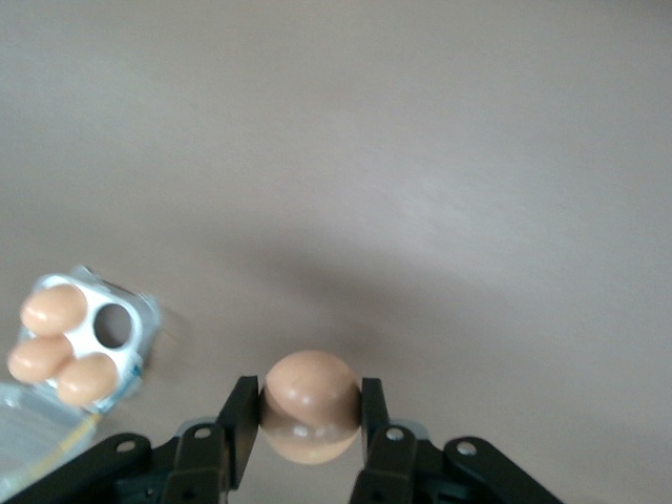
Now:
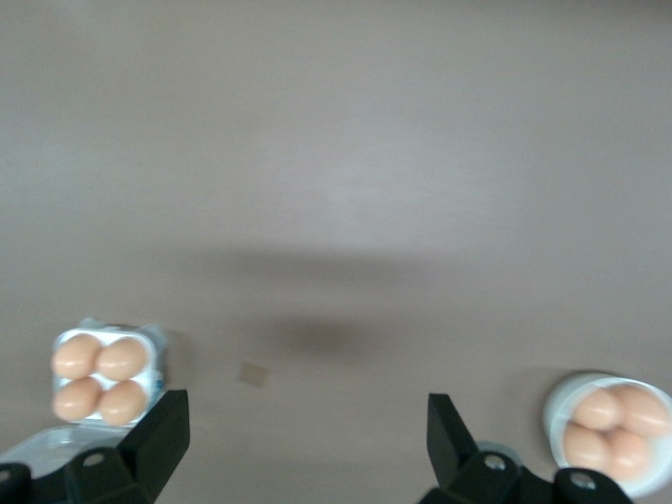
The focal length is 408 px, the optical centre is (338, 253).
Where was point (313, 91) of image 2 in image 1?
[421, 74]
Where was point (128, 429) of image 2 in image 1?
[86, 411]
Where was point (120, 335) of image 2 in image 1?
[109, 299]
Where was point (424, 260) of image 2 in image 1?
[498, 319]
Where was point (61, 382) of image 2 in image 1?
[27, 334]
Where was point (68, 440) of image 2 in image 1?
[15, 403]
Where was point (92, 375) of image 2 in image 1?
[66, 336]
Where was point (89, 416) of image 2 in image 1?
[48, 381]
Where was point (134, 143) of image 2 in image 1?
[193, 81]
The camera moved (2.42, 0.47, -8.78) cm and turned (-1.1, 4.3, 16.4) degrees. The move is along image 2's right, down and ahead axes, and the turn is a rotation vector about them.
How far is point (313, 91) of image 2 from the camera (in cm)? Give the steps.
In image 1: (421, 74)
Lens distortion: small
Corrected for the turn = (421, 74) rotated by (1.1, -4.3, -16.4) degrees = (336, 54)
Parallax in y = 54 − 91 = -37 px
Pixels from centre = 54 − 253 = -199 px
Depth = (focal length × move down − pixels from centre × move ahead) ÷ parallax = (408 × 0.47 − (-199) × (-8.78)) ÷ (-37) = (191.76 − 1747.22) ÷ (-37) = -1555.46 ÷ (-37) = 42.0 cm
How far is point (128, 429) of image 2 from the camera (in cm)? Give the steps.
In image 1: (86, 411)
Lens distortion: small
Corrected for the turn = (86, 411) rotated by (1.1, -4.3, -16.4) degrees = (102, 481)
Parallax in y = 481 − 429 = 52 px
Pixels from centre = 481 − 253 = 228 px
Depth = (focal length × move down − pixels from centre × move ahead) ÷ parallax = (408 × 0.47 − 228 × (-8.78)) ÷ 52 = (191.76 − (-2001.84)) ÷ 52 = 2193.6 ÷ 52 = 42.2 cm
